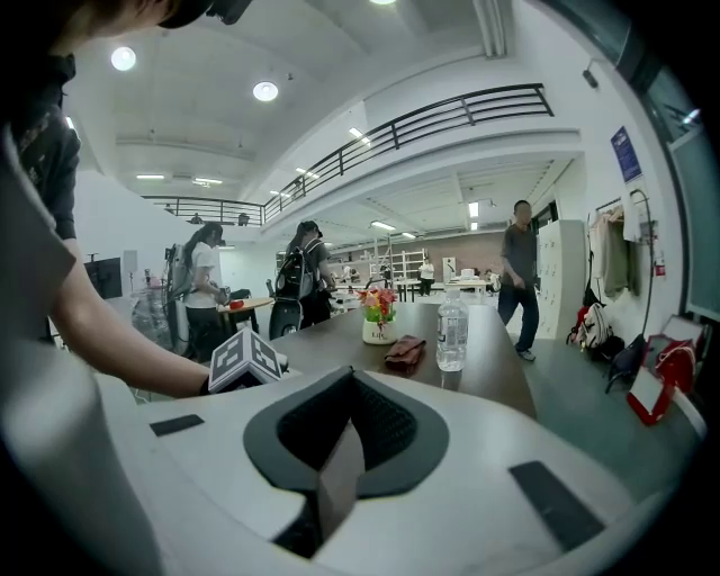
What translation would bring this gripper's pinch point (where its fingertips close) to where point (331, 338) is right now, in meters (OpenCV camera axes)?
(-0.090, 0.147, 0.545)

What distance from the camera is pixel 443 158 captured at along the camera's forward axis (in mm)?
1777

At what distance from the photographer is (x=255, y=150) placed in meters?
4.058

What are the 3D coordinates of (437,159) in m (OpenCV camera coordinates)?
(1.085, -1.719, 1.831)

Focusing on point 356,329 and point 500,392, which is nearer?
point 500,392

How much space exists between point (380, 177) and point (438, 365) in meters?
2.746

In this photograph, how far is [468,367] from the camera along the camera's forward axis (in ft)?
1.178

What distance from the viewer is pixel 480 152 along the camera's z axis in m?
1.490

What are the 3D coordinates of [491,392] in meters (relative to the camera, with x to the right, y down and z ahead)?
(0.274, 0.212, 0.258)

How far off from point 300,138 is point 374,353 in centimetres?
540.5

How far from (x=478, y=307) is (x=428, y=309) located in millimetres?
289

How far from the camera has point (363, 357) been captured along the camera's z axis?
491mm

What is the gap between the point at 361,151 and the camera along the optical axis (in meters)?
2.711

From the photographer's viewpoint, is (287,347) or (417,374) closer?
(417,374)

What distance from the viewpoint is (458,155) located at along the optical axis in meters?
1.665

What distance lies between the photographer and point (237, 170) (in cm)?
475.2

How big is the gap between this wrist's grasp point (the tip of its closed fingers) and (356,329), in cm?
64.3

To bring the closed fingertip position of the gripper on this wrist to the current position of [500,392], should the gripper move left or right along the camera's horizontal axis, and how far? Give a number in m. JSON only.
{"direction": "right", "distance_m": 0.298}

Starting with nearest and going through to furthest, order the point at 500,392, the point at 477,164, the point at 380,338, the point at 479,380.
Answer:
the point at 500,392
the point at 479,380
the point at 380,338
the point at 477,164

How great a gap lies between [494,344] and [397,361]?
13.00 inches

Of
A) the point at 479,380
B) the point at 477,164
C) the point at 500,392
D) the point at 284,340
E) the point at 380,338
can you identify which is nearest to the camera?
the point at 500,392

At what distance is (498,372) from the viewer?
1.002 feet

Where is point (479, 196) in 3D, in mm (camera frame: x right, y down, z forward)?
(2762, -2036, 3032)

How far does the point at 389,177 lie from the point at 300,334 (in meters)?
2.552

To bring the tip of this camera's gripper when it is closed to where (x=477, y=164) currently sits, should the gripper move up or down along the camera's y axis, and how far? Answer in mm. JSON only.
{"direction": "up", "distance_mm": 1671}

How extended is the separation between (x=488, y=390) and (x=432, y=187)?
3.573m
